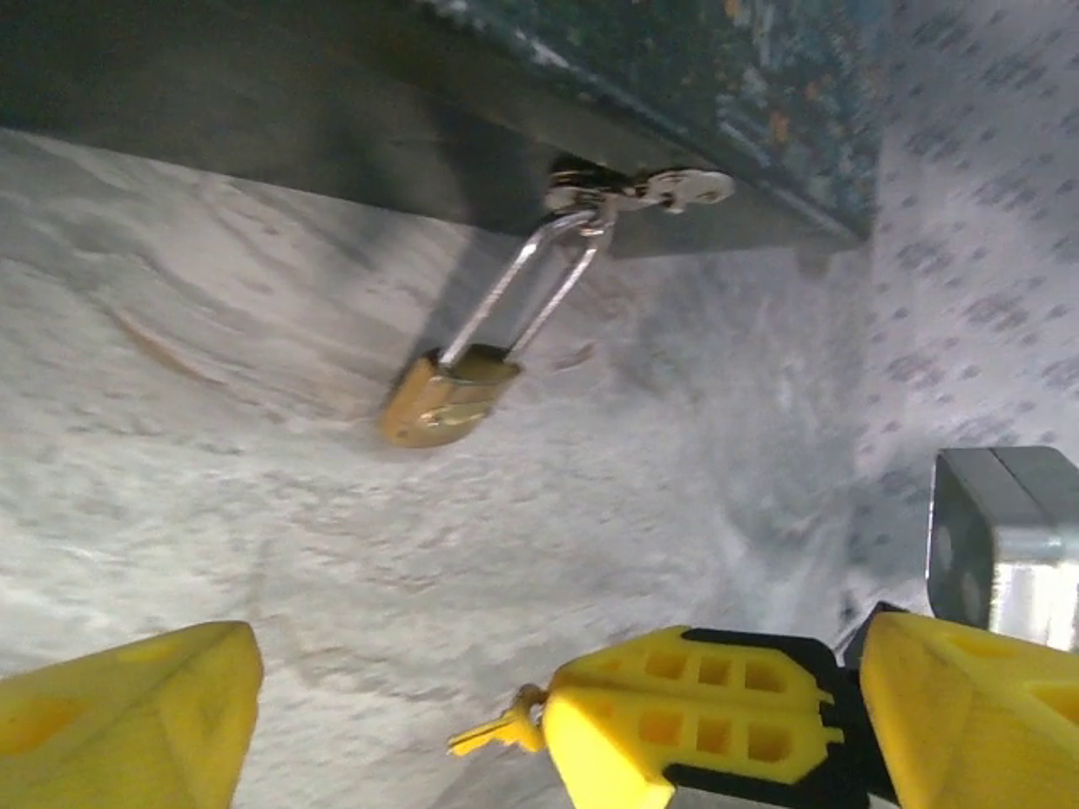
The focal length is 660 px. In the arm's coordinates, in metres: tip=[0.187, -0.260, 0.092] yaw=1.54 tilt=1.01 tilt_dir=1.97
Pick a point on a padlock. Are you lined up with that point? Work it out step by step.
Padlock: pixel (456, 383)
Where the gripper would land, going straight down: (245, 553)
Gap right in the picture ≈ 0.037 m
Gap up in the picture ≈ 0.035 m
Picture right, in the arm's axes = (cos(yaw), sin(yaw)) = (cos(1.54), sin(1.54)) = (0.031, 1.000)
Picture up, in the arm's axes = (-sin(yaw), cos(yaw)) = (-1.000, 0.031)
Move = gap right * picture right + gap up * picture up = 0.037 * (0.031, 1.000) + 0.035 * (-1.000, 0.031) = (-0.034, 0.038) m
New position = tip + move = (0.187, -0.260) + (-0.034, 0.038) = (0.153, -0.222) m
Distance to move = sqrt((-0.034)^2 + 0.038^2) = 0.051 m
Lined up (within 0.02 m)? 0.051 >= 0.02, so no
